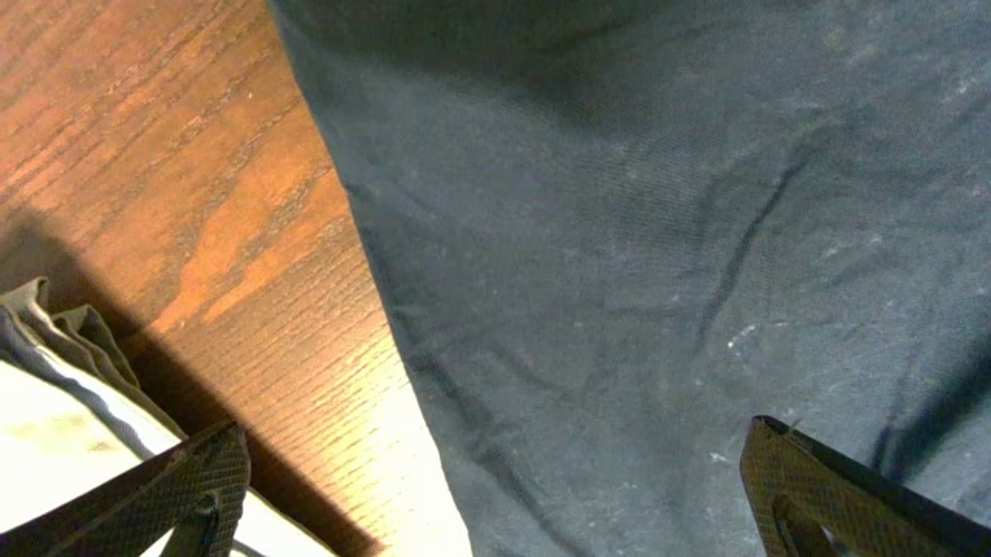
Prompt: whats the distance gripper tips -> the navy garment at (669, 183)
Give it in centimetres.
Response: 11.6 centimetres

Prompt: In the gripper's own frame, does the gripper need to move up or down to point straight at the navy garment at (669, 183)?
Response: up

